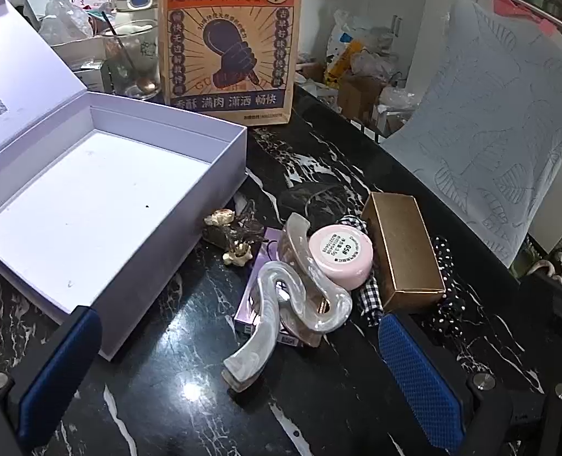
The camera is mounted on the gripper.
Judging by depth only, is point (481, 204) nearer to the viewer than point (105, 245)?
no

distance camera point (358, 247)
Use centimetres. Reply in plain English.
Its depth is about 23.5 centimeters.

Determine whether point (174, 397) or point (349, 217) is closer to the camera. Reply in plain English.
Looks like point (174, 397).

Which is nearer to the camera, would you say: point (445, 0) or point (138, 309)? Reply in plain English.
Point (138, 309), I think.

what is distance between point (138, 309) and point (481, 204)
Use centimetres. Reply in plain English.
Best guess: 77.7 centimeters.

